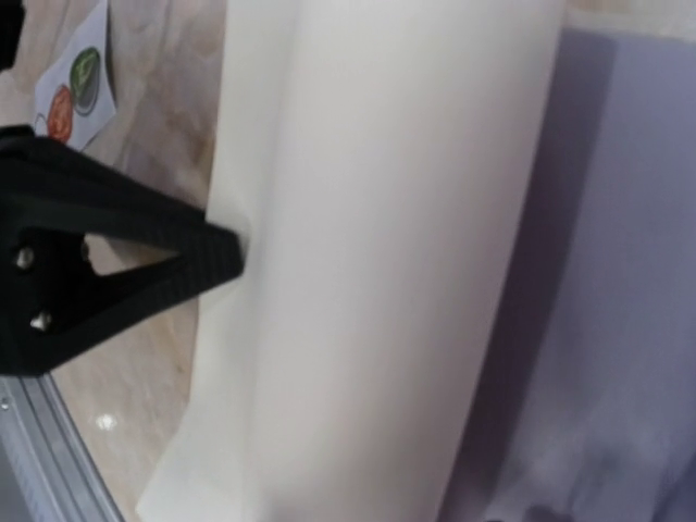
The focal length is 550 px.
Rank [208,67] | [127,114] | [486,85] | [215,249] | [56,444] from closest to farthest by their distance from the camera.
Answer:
[486,85]
[215,249]
[208,67]
[127,114]
[56,444]

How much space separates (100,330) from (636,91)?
15.3 centimetres

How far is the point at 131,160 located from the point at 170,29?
2.21 inches

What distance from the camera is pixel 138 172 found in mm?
217

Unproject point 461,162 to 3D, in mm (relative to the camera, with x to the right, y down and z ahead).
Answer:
(21, -18, 97)

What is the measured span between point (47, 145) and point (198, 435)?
0.11 meters

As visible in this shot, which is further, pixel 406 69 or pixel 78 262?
pixel 78 262

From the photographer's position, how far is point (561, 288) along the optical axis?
105 millimetres

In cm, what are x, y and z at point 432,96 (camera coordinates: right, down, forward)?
(1.5, -2.9, 9.3)

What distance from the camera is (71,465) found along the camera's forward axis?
0.953ft

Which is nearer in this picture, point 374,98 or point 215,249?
point 374,98

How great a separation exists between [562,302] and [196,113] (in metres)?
0.14

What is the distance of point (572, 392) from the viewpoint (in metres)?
0.10

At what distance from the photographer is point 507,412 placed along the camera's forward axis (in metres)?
0.11

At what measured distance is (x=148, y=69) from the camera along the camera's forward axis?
0.21 metres

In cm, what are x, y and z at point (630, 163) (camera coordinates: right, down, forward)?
(5.3, -1.8, 9.5)

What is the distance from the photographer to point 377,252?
0.10 m

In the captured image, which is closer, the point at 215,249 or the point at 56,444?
the point at 215,249

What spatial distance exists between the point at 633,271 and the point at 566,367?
23 millimetres

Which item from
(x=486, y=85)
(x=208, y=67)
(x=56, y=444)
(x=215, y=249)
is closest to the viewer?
(x=486, y=85)

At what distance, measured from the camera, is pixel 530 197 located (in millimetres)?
109

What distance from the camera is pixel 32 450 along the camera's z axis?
331 millimetres

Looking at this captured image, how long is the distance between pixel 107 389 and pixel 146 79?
0.14 metres
